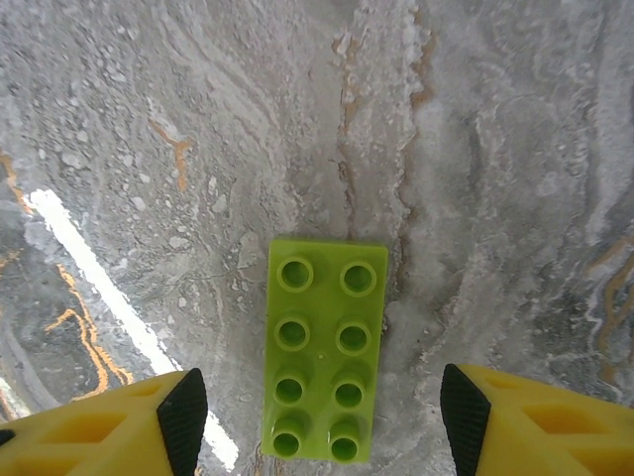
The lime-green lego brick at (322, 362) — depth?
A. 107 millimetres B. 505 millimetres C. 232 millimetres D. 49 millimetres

A

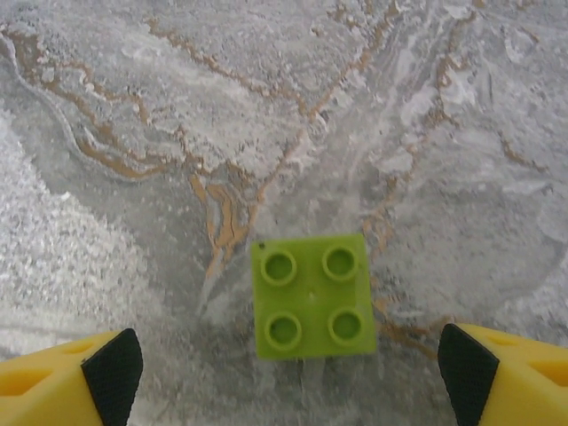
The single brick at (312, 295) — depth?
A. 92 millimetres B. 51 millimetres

A

